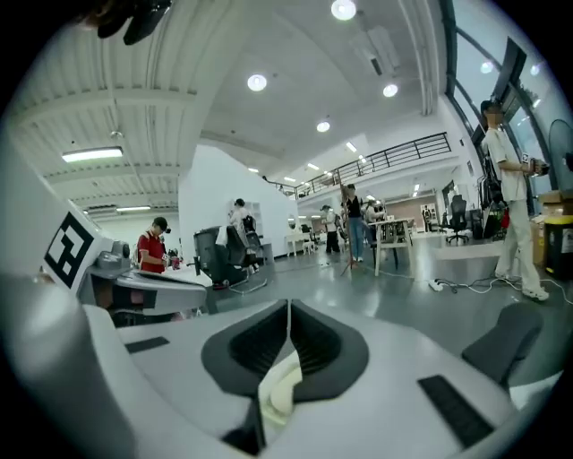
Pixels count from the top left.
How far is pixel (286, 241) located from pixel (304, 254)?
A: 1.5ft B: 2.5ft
B
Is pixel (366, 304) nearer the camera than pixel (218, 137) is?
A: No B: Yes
B
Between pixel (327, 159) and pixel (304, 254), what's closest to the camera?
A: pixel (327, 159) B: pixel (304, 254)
B
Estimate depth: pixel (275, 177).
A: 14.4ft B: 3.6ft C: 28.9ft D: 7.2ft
C
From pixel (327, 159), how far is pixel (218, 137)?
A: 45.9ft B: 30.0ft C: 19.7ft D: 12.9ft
C
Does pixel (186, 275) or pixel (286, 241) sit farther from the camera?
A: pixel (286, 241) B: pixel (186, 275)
A
